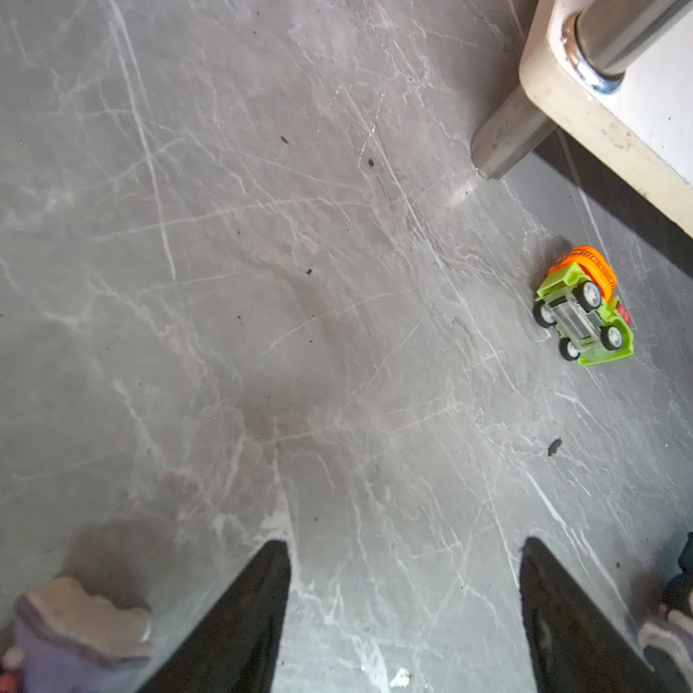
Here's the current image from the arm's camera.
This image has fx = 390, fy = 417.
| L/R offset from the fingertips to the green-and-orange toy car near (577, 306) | 8.4cm to the right |
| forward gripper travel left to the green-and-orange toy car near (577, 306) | 10.7cm |
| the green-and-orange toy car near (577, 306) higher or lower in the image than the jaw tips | higher |
